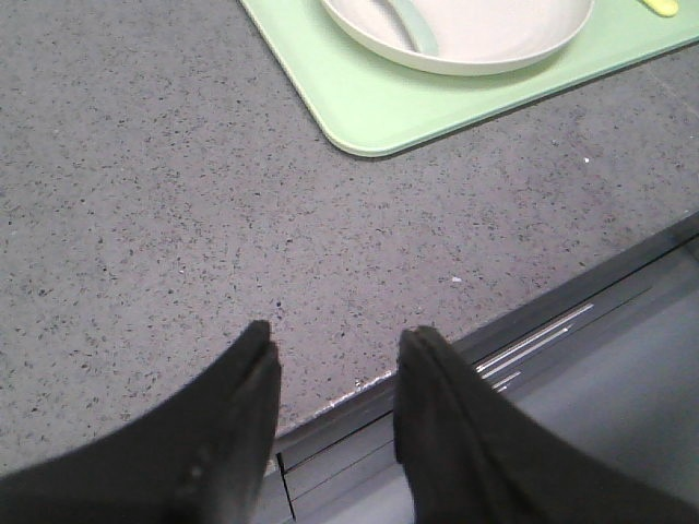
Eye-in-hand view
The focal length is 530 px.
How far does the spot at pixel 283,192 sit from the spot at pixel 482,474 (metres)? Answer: My estimate is 0.277 metres.
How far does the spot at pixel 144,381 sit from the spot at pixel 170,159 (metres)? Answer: My estimate is 0.144 metres.
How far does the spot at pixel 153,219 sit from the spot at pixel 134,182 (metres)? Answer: My estimate is 0.032 metres.
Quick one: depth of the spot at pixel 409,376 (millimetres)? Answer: I'd estimate 113 millimetres.
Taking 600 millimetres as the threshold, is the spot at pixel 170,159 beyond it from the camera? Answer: No.
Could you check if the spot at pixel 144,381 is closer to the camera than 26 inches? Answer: Yes.
